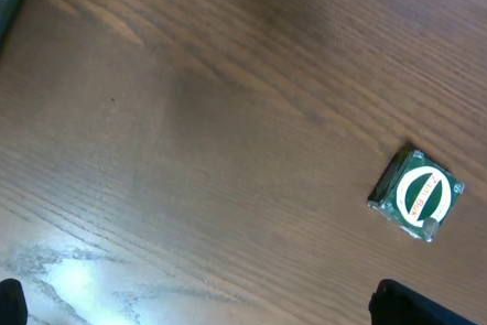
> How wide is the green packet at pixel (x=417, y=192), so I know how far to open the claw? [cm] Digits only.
6.6
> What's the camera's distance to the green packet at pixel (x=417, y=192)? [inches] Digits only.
12.8
